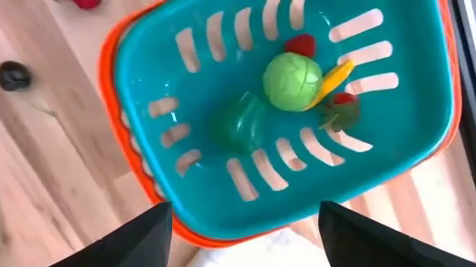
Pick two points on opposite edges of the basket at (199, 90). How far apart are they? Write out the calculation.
Real size ≈ 25.1 cm
Edge pixels: (111, 123), (459, 123)
Size in the image = 459 − 111 = 348 px
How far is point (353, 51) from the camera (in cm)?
27.4
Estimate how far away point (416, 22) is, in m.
0.210
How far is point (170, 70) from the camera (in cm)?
25.7
